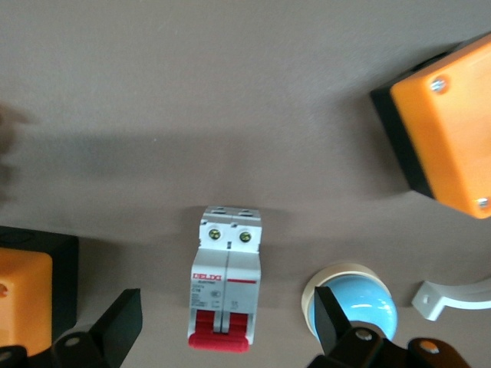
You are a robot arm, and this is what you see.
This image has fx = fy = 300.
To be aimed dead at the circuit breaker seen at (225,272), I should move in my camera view up.
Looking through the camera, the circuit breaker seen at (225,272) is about 6 inches away.
